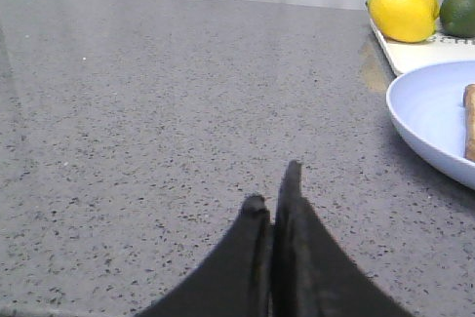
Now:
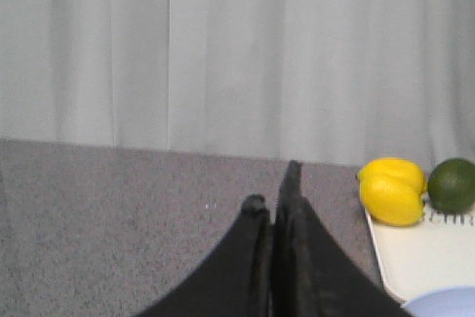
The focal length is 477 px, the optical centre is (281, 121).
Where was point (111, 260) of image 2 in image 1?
[117, 51]
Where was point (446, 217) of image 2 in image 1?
[457, 40]
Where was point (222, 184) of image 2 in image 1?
[227, 14]
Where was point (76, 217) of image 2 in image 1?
[78, 26]
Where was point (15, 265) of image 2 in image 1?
[18, 49]
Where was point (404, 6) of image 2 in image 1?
out of view
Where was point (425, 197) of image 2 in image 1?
[436, 28]
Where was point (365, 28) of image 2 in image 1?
out of view
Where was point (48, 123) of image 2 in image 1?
out of view
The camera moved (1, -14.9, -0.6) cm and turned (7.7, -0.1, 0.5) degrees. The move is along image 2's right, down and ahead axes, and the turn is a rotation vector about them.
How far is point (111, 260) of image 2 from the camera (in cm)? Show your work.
Same point in image 1: (117, 51)
Lens distortion: small
With the camera's turn undone = (117, 51) rotated by (-7.7, 0.1, -0.5) degrees = (119, 117)
Parallax in y = 117 - 260 = -143 px
Pixels from centre = 117 - 121 = -4 px
Depth = (focal length * move down - pixels from centre * move ahead) / parallax = (477 * (-14.9) - (-4) * (-0.6)) / (-143) = (-7107.3 - 2.4) / (-143) = -7109.7 / (-143) = 49.7 cm
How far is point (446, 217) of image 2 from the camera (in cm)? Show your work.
Same point in image 1: (457, 40)
Lens distortion: small
With the camera's turn undone = (457, 40) rotated by (-7.7, 0.1, -0.5) degrees = (455, 103)
Parallax in y = 103 - 217 = -114 px
Pixels from centre = 103 - 121 = -18 px
Depth = (focal length * move down - pixels from centre * move ahead) / parallax = (477 * (-14.9) - (-18) * (-0.6)) / (-114) = (-7107.3 - 10.8) / (-114) = -7118.1 / (-114) = 62.4 cm
